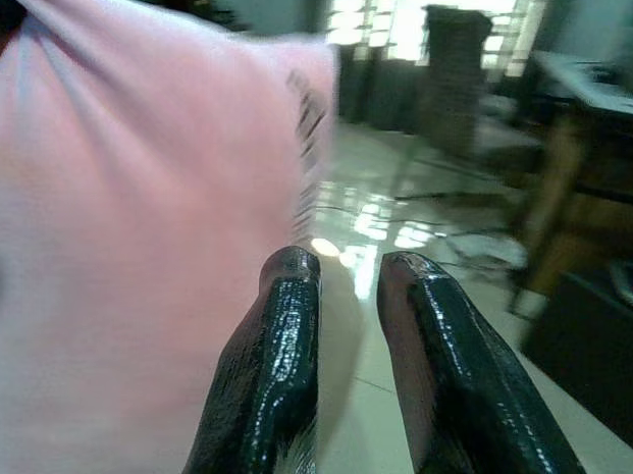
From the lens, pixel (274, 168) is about 241 millimeters away.
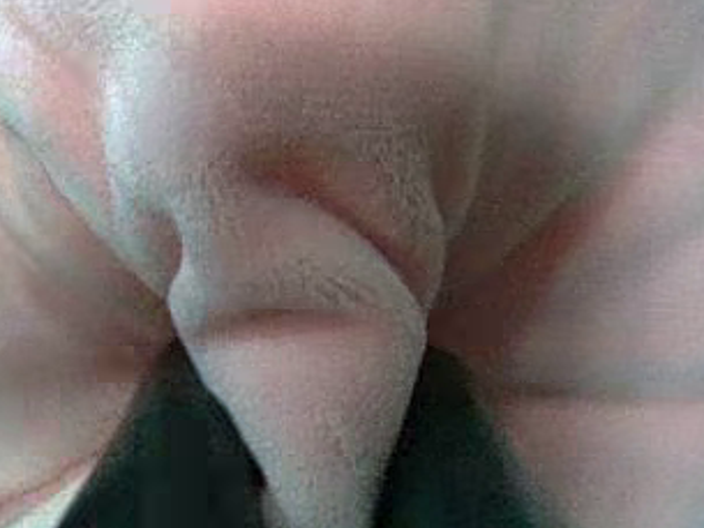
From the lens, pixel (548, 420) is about 105 millimeters away.
